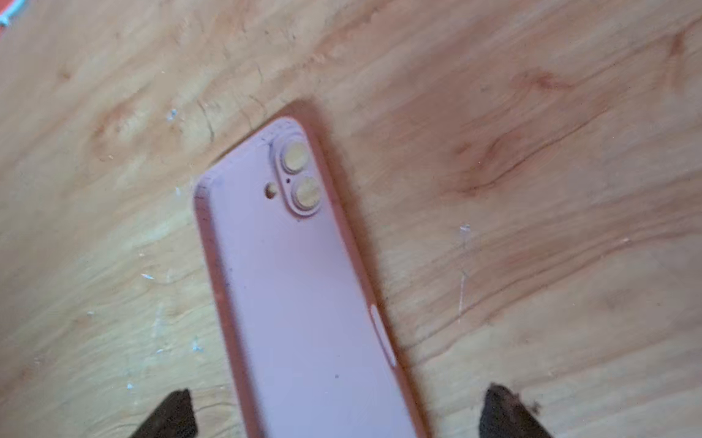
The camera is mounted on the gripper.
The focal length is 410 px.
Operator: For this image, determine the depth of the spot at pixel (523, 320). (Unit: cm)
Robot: 14.8
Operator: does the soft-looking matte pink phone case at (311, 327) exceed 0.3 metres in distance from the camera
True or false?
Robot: false
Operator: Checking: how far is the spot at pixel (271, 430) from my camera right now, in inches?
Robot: 7.3
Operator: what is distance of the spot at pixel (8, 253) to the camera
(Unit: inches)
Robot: 11.5
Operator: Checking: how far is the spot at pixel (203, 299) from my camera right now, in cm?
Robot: 21.1
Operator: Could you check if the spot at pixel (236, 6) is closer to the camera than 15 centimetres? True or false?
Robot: false
